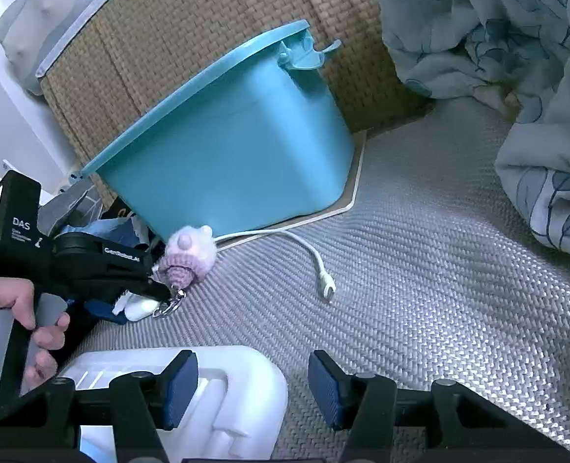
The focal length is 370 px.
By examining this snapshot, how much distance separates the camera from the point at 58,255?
9.00 inches

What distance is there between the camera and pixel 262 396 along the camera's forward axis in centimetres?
15.2

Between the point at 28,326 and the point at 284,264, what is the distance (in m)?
0.20

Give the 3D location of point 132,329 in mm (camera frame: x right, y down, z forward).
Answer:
(-150, 95, 330)

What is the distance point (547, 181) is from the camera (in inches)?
5.77

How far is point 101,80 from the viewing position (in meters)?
0.56

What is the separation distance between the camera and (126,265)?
0.883ft

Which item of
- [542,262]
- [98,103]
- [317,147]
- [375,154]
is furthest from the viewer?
[98,103]

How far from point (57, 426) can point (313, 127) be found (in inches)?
11.30

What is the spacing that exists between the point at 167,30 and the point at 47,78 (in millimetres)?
299

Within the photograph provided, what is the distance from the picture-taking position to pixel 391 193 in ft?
0.94

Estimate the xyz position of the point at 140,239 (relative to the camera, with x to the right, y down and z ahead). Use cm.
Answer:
(-19.0, 0.8, 45.8)

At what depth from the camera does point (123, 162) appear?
33.3cm

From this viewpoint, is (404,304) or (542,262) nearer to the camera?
(542,262)

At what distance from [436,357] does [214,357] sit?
0.12m

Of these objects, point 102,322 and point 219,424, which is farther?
point 102,322

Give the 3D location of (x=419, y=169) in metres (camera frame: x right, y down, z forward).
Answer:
(0.114, -0.054, 0.292)

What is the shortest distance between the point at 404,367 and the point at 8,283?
24.3cm

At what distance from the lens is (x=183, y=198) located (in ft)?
1.15

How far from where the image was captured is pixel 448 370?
0.428ft

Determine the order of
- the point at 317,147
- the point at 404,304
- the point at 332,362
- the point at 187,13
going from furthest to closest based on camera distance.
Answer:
the point at 187,13, the point at 317,147, the point at 404,304, the point at 332,362

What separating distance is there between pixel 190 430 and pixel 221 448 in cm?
3.2

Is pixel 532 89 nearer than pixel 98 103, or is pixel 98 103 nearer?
pixel 532 89
